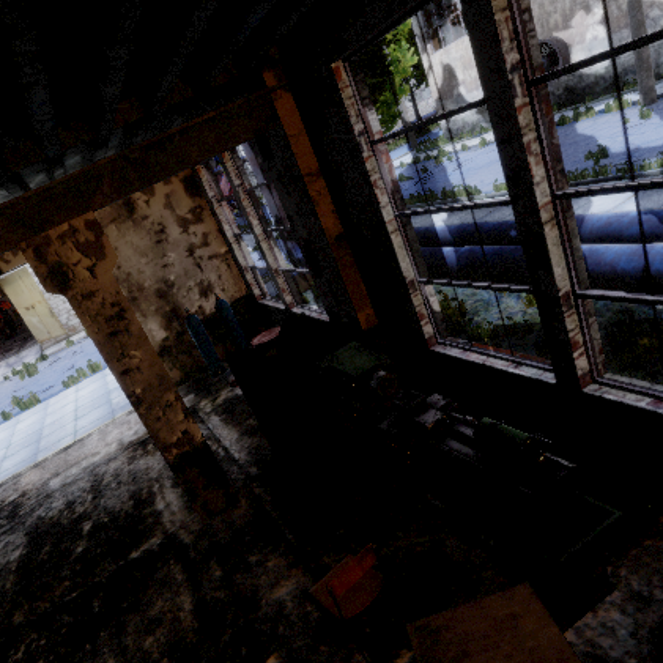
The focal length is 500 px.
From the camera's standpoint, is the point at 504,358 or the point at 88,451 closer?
the point at 504,358

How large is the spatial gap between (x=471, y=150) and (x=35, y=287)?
77.2 ft

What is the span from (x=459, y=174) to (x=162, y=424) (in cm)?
2063

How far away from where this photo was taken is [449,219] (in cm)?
1639

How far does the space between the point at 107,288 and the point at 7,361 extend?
2521cm

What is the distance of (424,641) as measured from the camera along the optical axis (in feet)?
9.79

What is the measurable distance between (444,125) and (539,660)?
120 feet

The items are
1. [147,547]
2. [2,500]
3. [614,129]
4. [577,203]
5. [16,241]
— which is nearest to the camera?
[16,241]

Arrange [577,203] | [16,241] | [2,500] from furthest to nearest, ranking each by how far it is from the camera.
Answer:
[577,203], [2,500], [16,241]

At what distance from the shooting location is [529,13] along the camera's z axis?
355cm

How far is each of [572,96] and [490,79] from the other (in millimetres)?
27877

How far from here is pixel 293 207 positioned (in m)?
7.37

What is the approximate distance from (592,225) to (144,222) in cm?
827

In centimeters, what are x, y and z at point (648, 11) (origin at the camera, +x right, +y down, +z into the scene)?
(1272, -1296, 2318)

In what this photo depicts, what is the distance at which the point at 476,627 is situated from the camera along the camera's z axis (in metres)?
2.97

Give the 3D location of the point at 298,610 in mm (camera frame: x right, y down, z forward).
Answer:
(-315, 2580, 4487)

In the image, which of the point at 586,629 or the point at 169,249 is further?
the point at 169,249

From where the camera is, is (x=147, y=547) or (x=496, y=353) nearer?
(x=496, y=353)

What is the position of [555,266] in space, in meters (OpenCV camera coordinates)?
(1.63, -0.46, 4.00)

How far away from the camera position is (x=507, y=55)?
3519 millimetres

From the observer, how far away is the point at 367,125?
5268 millimetres

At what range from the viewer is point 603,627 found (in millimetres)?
3550

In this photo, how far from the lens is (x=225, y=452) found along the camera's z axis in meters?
7.74
